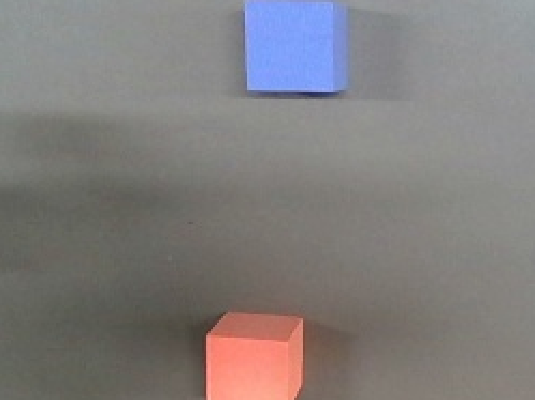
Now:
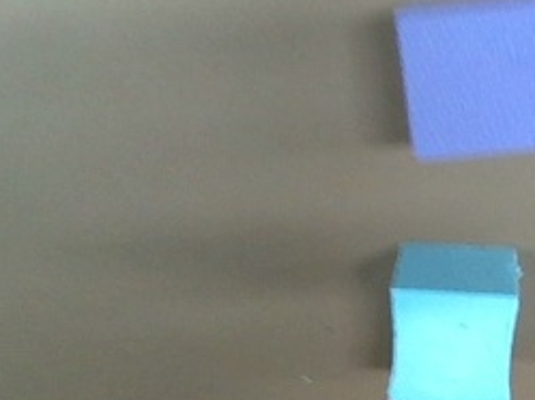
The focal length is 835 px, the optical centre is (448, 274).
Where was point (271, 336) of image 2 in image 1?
[150, 222]
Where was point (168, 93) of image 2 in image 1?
[104, 42]
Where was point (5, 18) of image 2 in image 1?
out of view
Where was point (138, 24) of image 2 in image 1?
out of view
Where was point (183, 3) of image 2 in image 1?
out of view
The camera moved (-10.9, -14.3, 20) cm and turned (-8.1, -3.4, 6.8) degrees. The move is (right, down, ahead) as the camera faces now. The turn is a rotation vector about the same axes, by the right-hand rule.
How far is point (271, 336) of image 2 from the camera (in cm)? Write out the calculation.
In image 1: (150, 222)
Lens distortion: small
Corrected for the turn = (150, 222) rotated by (8.1, 3.4, -6.8) degrees = (189, 137)
Shift in y = 137 - 336 = -199 px
Pixels from centre = 137 - 274 = -137 px
Depth = (focal length · move down - pixels from centre · move ahead) / shift = (835 · (-14.3) - (-137) · 20) / (-199) = (-11940.5 - (-2740)) / (-199) = -9200.5 / (-199) = 46.2 cm
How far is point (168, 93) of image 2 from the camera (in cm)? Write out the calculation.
In image 1: (104, 42)
Lens distortion: small
Corrected for the turn = (104, 42) rotated by (8.1, 3.4, -6.8) degrees = (114, -42)
Shift in y = -42 - 93 = -135 px
Pixels from centre = -42 - 274 = -316 px
Depth = (focal length · move down - pixels from centre · move ahead) / shift = (835 · (-14.3) - (-316) · 20) / (-135) = (-11940.5 - (-6320)) / (-135) = -5620.5 / (-135) = 41.6 cm
